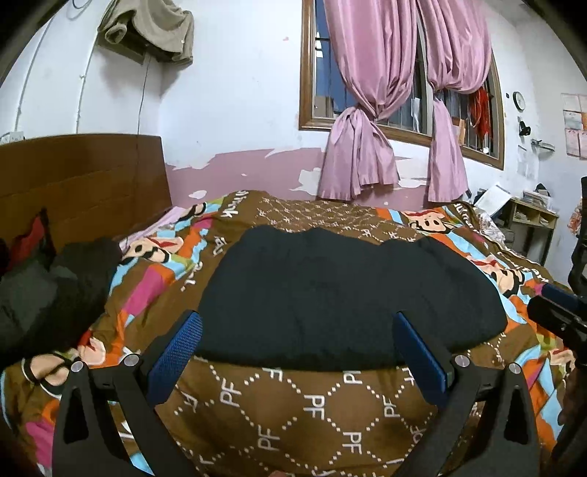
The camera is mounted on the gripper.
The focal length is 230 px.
[request] Find a bed and give the pixel.
[reply] column 304, row 403
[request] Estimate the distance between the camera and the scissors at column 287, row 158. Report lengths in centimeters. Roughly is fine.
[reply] I don't see any scissors in this image.
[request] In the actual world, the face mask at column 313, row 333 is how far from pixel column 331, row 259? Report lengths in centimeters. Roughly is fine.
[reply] The camera can't see the face mask from here.
